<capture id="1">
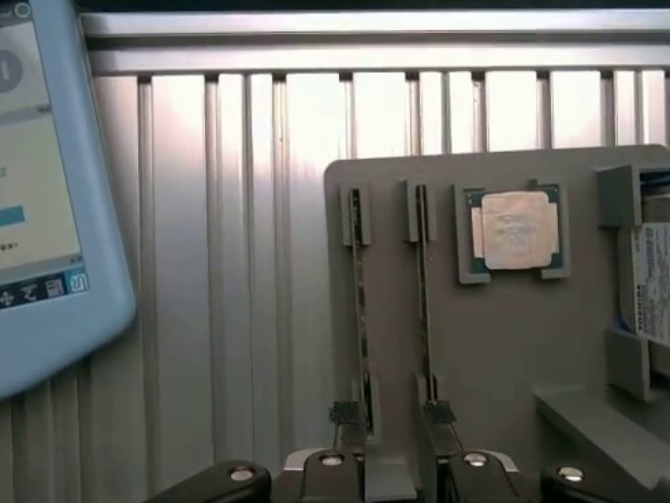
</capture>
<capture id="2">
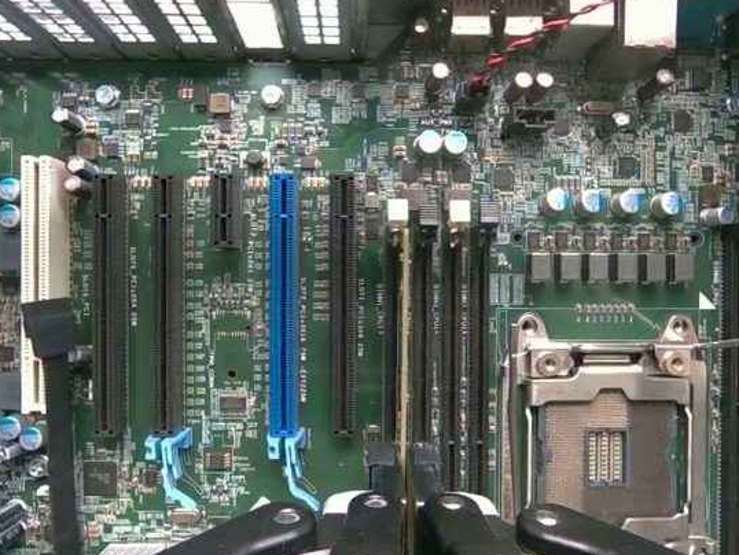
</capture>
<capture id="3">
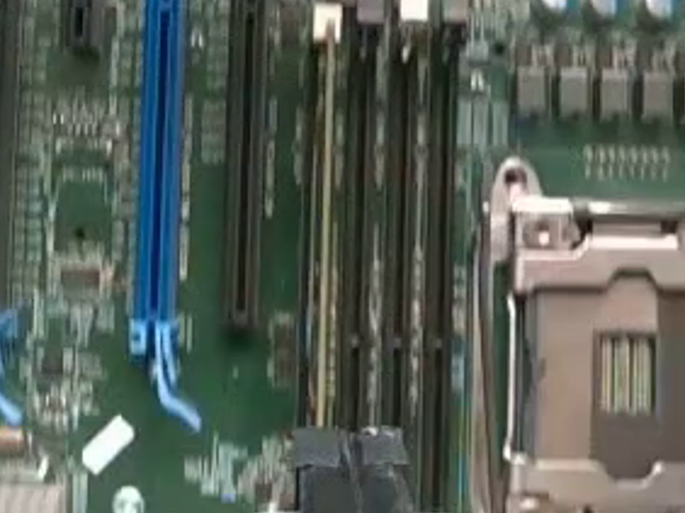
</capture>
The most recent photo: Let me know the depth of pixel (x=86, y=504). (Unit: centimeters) 23.9 centimetres or so.
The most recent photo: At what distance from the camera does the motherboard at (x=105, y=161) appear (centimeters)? I'd say 23.4 centimetres.
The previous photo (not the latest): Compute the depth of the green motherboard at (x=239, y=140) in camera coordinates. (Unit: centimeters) The depth is 19.5 centimetres.
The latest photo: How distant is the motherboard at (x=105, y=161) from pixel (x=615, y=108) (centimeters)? About 12.6 centimetres, straight-line.
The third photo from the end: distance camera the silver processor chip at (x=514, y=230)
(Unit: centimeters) Roughly 29.8 centimetres from the viewpoint.
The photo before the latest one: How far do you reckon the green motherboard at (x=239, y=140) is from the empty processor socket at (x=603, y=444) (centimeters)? It's about 17.2 centimetres.
